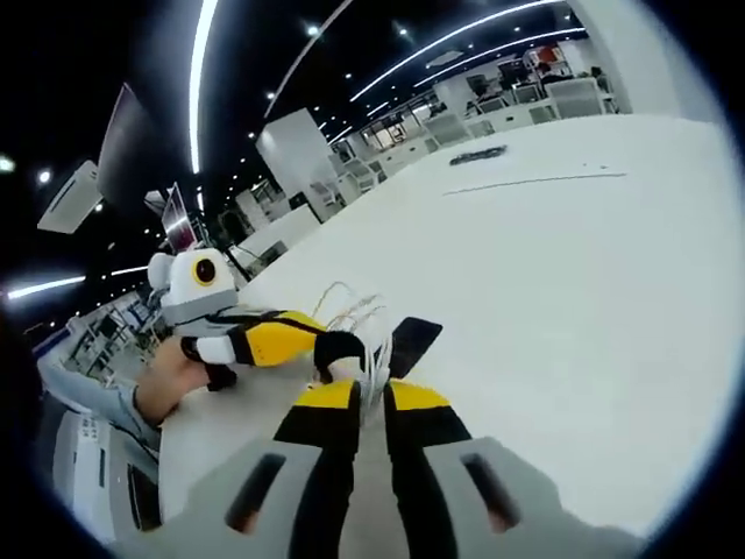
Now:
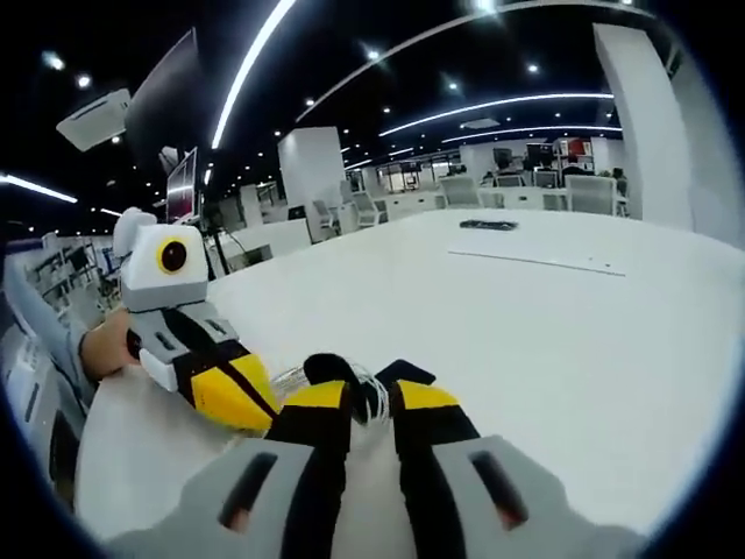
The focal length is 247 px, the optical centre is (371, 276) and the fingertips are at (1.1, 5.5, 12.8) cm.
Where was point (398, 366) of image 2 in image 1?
[407, 324]
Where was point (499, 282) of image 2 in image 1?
[497, 211]
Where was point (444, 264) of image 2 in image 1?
[441, 208]
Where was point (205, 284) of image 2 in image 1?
[234, 293]
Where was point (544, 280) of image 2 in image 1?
[541, 197]
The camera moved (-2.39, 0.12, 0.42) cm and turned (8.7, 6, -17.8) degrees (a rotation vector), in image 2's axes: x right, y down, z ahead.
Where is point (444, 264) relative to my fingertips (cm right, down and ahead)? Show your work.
Match in image 1: (441, 208)
Lens distortion: too large to triangulate
Depth ≈ 35.0 cm
Right of the camera ≈ 10.6 cm
Down from the camera ≈ -1.8 cm
From the fingertips = (right, down, depth) − fingertips = (10.6, -1.8, 35.0) − (1.1, 5.5, 12.8) = (9.5, -7.3, 22.2) cm
If I closed now, would that point be between the fingertips? no
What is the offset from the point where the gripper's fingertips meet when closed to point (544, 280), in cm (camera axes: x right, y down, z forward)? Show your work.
Match in image 1: (541, 197)
Lens distortion: too large to triangulate
Depth ≈ 24.0 cm
Right of the camera ≈ 20.5 cm
Down from the camera ≈ 0.4 cm
From the fingertips = (right, down, depth) − fingertips = (20.5, 0.4, 24.0) − (1.1, 5.5, 12.8) = (19.4, -5.1, 11.2) cm
If I closed now, would that point be between the fingertips? no
